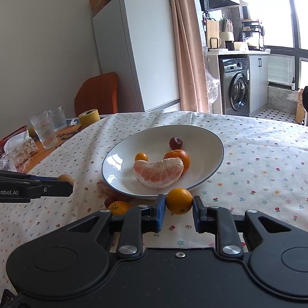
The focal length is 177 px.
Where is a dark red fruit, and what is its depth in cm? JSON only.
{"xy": [175, 143], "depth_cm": 33.6}
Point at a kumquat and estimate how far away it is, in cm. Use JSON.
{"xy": [141, 157], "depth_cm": 30.8}
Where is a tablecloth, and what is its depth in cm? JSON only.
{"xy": [270, 166], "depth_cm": 27.6}
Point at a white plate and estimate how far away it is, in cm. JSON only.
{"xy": [118, 152], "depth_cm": 32.4}
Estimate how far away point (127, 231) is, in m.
0.068
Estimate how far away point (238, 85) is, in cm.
171.4
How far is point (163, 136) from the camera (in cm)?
36.5
